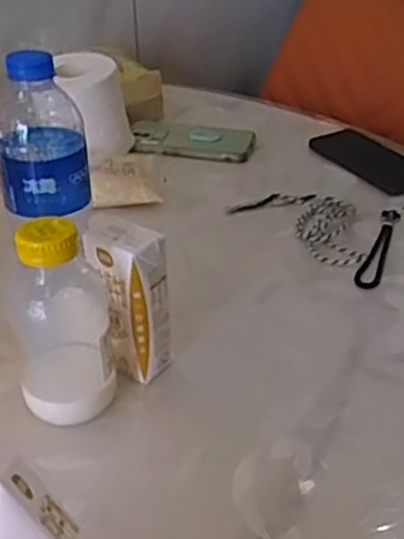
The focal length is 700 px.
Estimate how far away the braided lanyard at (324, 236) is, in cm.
71.8
